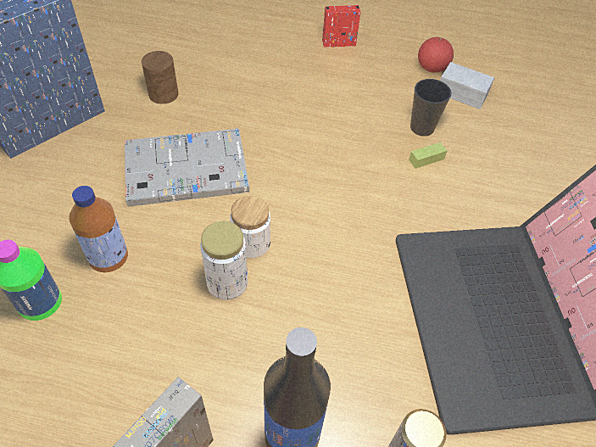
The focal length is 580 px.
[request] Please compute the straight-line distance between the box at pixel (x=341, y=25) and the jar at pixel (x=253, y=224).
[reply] about 0.607 m
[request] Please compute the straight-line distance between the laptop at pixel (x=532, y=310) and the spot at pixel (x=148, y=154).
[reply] about 0.723 m
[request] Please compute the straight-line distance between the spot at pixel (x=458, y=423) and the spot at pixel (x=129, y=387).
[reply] about 0.470 m
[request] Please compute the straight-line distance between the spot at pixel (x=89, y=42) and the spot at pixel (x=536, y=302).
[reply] about 1.072 m
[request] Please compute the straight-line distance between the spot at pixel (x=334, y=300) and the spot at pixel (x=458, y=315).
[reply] about 0.196 m
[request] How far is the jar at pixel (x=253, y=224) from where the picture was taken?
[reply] about 0.898 m
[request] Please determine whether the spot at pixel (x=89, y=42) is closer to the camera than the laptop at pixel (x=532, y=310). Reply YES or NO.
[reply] NO
